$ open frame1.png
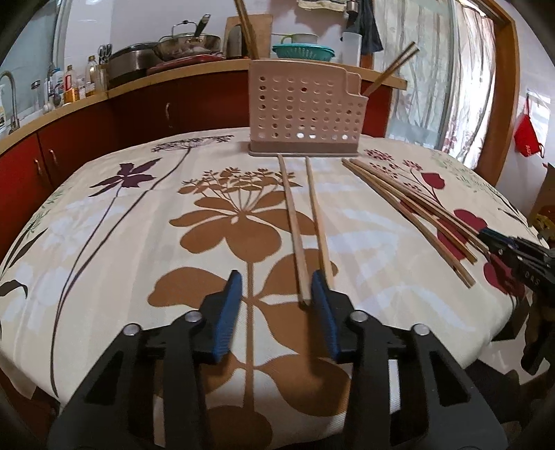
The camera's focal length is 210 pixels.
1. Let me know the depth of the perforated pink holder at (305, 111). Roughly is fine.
About 11 in.
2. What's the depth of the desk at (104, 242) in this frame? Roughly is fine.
About 6 in.
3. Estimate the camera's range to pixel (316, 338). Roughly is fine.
About 4 in.
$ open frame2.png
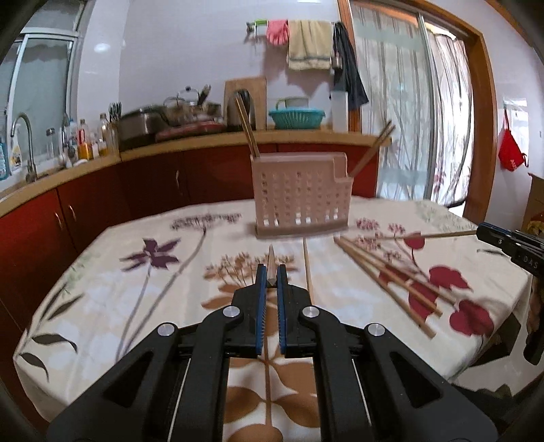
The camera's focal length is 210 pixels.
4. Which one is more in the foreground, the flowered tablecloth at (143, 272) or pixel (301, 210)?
The flowered tablecloth at (143, 272).
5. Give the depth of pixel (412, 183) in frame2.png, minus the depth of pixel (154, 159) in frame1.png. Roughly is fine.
42 in.
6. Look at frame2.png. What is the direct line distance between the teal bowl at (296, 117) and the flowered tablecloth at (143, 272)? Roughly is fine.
About 35 in.
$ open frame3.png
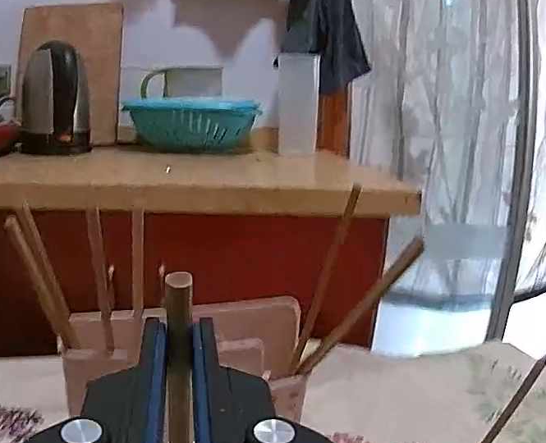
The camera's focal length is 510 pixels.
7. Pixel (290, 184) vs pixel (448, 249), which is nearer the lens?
Pixel (290, 184).
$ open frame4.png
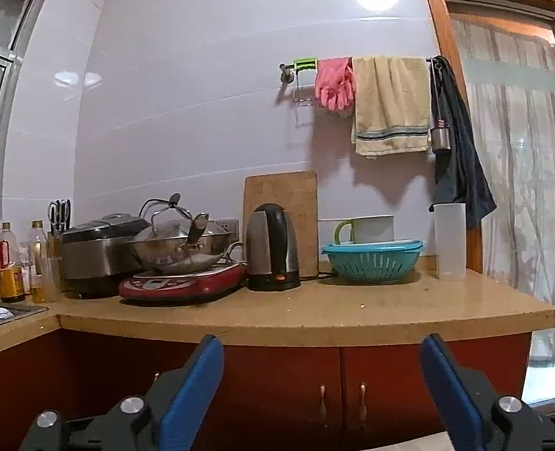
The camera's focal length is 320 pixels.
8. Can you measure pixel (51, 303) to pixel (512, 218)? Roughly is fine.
About 69 in.
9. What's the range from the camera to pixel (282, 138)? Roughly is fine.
About 44 in.
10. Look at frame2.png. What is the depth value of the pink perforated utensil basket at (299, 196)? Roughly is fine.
About 14 in.
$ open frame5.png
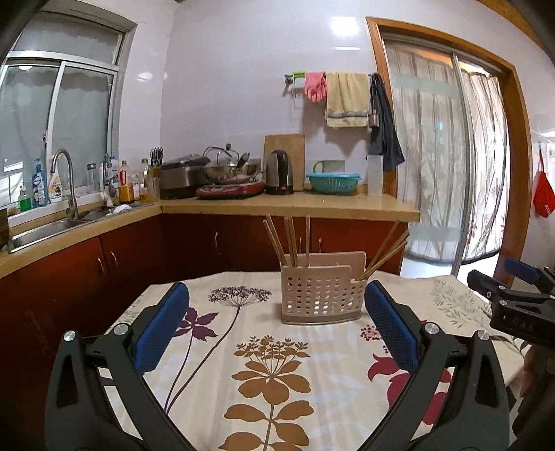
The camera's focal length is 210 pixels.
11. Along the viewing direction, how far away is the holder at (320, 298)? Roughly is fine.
About 16 in.
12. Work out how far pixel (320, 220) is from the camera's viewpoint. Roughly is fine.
About 30 in.
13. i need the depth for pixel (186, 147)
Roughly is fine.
About 57 in.
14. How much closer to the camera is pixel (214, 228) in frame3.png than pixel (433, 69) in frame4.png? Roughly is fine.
9 in.
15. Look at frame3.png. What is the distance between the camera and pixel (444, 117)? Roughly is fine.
About 61 in.
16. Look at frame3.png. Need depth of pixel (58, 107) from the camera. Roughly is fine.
About 35 in.
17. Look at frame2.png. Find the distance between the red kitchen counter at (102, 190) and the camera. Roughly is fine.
About 26 in.
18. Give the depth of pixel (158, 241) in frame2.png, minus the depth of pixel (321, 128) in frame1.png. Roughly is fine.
4 in.
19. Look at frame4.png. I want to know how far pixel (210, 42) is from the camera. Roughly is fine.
About 48 in.
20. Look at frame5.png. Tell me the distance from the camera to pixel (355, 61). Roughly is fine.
About 40 in.
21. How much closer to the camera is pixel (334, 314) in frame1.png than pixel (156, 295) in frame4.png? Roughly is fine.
26 in.
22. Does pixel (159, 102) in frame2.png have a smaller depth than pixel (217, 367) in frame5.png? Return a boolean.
False
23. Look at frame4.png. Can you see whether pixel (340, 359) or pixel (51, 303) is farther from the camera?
Pixel (51, 303).
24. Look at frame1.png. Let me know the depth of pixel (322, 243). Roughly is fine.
About 6 in.
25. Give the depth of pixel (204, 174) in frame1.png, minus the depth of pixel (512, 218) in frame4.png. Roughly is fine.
-34 in.
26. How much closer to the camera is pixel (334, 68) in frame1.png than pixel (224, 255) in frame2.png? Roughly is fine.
4 in.
